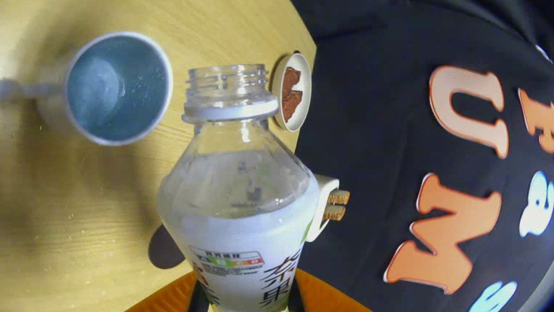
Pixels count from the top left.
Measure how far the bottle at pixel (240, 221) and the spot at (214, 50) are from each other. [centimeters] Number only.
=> 36.5
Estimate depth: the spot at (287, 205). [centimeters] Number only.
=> 7.4
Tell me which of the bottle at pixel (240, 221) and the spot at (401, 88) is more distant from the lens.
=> spot at (401, 88)
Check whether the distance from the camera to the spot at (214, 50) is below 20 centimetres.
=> nope
